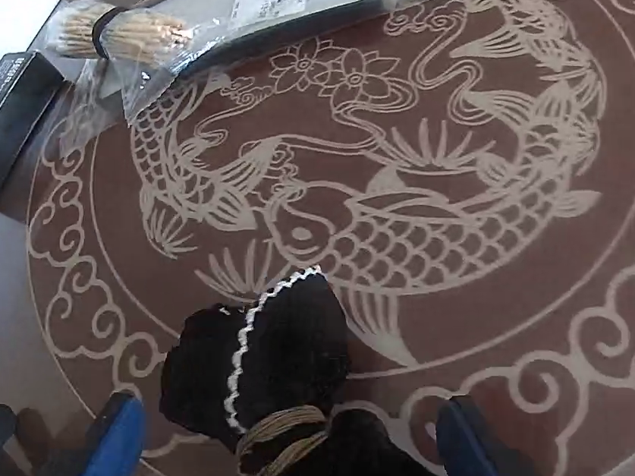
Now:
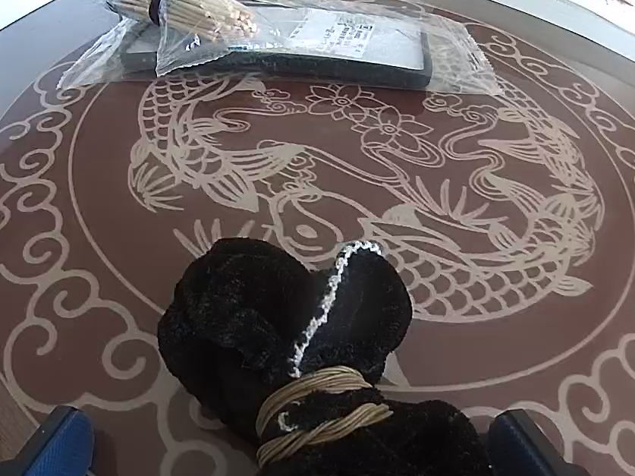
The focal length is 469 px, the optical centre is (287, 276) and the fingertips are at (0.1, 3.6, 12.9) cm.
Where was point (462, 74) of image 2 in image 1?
out of view
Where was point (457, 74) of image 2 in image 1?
out of view
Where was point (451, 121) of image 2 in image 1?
[417, 40]
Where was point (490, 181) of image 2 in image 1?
[470, 101]
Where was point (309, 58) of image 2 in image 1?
[254, 35]
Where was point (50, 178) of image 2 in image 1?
[88, 253]
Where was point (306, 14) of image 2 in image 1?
out of view
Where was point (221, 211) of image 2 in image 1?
[226, 238]
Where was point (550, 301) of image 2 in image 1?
[552, 230]
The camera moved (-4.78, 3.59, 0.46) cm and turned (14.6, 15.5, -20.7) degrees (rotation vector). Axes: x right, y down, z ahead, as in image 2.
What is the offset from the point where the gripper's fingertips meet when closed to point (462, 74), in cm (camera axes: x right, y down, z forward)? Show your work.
Same point in image 1: out of view, so can't triangulate
Depth by eye ~ 19.9 cm
Right of the camera ~ 8.4 cm
Down from the camera ~ -9.7 cm
Offset = (right, down, depth) - fingertips = (8.4, -9.7, 19.9) - (0.1, 3.6, 12.9) = (8.3, -13.3, 7.0) cm
Would the fingertips close on that exact spot? no
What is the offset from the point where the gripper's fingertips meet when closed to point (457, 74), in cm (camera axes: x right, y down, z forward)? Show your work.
Same point in image 1: out of view, so can't triangulate
Depth by eye ~ 19.9 cm
Right of the camera ~ 8.1 cm
Down from the camera ~ -9.6 cm
Offset = (right, down, depth) - fingertips = (8.1, -9.6, 19.9) - (0.1, 3.6, 12.9) = (8.0, -13.2, 7.0) cm
Would the fingertips close on that exact spot? no
